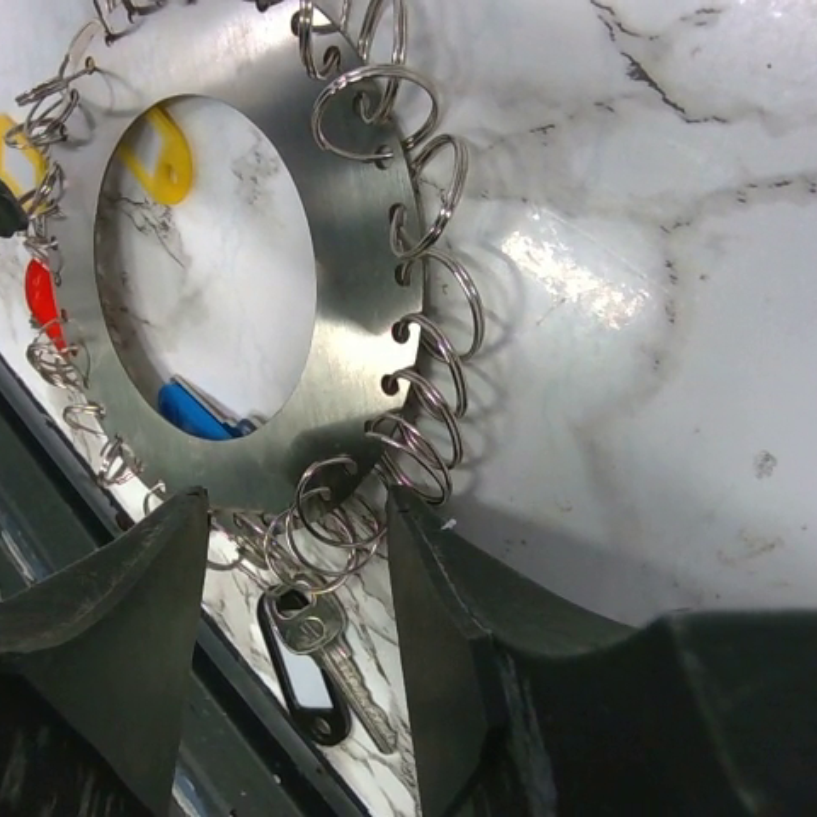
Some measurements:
Question: With pixel x increasing to the right, is the image centre's x minus the yellow tag at (x=169, y=182)'s x-coordinate negative or positive?
Answer: Positive.

Question: To put the silver key at (x=312, y=630) on the opposite side of the yellow tag at (x=169, y=182) in the camera's view, should it be moved left or right?
Answer: Left.

